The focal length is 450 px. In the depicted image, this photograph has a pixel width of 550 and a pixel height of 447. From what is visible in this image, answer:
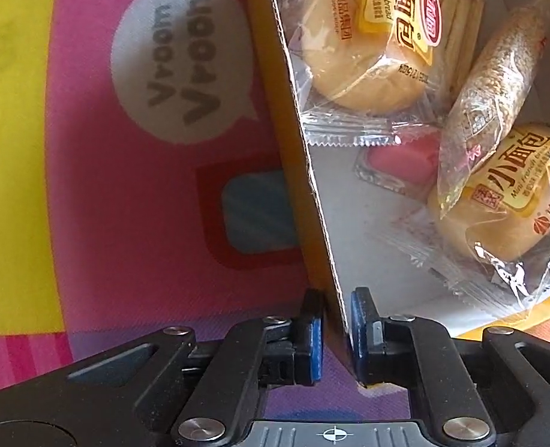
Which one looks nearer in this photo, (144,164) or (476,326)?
(476,326)

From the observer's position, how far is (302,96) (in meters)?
0.16

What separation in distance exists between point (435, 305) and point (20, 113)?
21.5 cm

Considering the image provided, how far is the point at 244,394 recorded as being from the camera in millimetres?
71

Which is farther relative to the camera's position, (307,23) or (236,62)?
(236,62)

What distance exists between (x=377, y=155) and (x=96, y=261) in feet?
0.44

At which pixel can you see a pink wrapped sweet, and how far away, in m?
(403, 160), 0.190 m

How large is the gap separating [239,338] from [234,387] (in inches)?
0.77

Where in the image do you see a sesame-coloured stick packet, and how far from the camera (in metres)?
[496,83], 0.157 metres

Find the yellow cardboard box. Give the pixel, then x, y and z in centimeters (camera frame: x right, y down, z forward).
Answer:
[296, 129], at (0.6, -2.8, 13.3)

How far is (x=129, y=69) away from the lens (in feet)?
0.65

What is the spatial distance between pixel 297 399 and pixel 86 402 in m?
0.14

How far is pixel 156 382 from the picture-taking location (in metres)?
0.08

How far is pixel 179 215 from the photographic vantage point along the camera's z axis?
0.20 meters

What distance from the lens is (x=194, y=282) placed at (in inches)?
7.65

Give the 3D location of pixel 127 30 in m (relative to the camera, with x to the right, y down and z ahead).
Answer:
(-0.075, -0.092, 0.198)

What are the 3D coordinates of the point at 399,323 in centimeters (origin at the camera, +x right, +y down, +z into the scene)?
(2.8, 2.3, 9.9)

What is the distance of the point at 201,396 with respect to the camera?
2.78 inches

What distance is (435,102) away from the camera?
0.17 metres

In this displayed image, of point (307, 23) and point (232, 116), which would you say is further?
point (232, 116)
